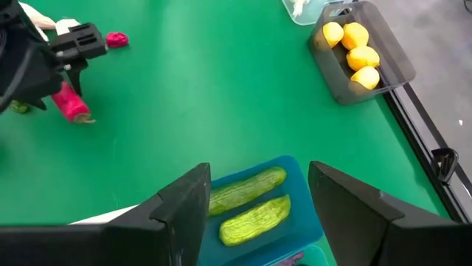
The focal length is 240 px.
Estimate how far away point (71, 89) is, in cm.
36.9
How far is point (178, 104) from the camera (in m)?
0.437
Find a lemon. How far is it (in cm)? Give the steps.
Pixel: (355, 40)
Endpoints: (355, 22), (355, 47)
Apparent span = 47 - 22 = 25 px
Physical span ~ 5.7 cm
Distance = focal length * physical span / apparent span = 240 * 5.7 / 25 = 54.7 cm
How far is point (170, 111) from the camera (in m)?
0.430
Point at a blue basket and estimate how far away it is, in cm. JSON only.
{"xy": [284, 241], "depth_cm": 37.6}
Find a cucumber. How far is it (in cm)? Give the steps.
Pixel: (233, 195)
Endpoints: (242, 181), (250, 200)
Apparent span = sqrt((250 - 242)**2 + (200 - 181)**2) = 21 px
Physical span ~ 3.1 cm
Distance = focal length * physical span / apparent span = 240 * 3.1 / 21 = 35.4 cm
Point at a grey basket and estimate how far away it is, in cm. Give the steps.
Pixel: (349, 92)
Endpoints: (319, 68), (391, 31)
Apparent span = sqrt((391 - 319)**2 + (68 - 31)**2) = 81 px
Physical span ~ 16.3 cm
Distance = focal length * physical span / apparent span = 240 * 16.3 / 81 = 48.3 cm
